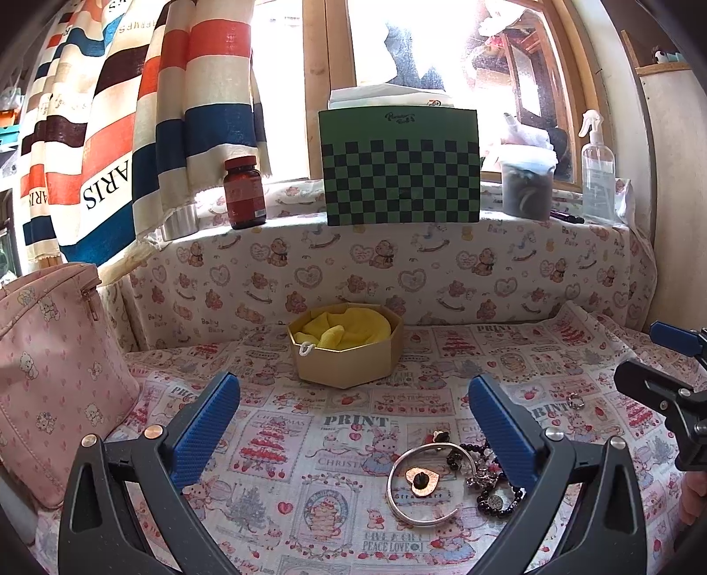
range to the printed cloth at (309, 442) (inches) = 7.4
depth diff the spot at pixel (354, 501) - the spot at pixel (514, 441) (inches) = 3.0
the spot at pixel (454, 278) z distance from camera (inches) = 13.2
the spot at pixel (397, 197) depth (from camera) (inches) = 10.9
